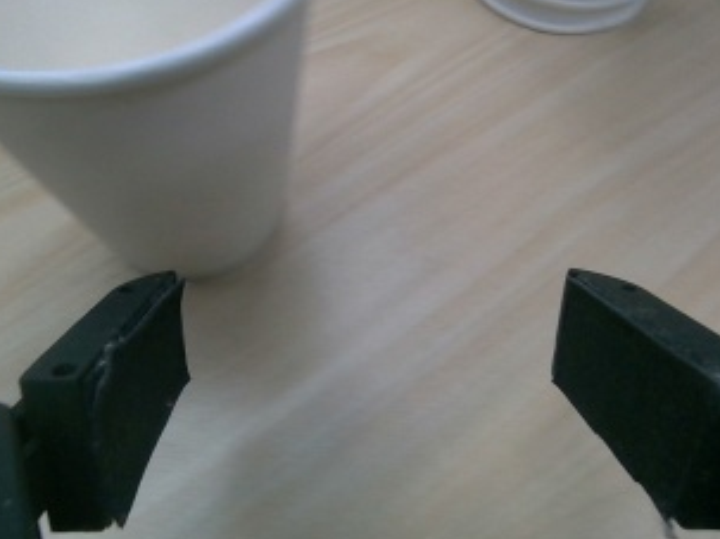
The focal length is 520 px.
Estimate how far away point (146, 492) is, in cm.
13.7
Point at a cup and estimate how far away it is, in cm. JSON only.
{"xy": [557, 8], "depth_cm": 21.6}
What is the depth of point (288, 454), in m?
0.142
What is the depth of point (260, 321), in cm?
16.0
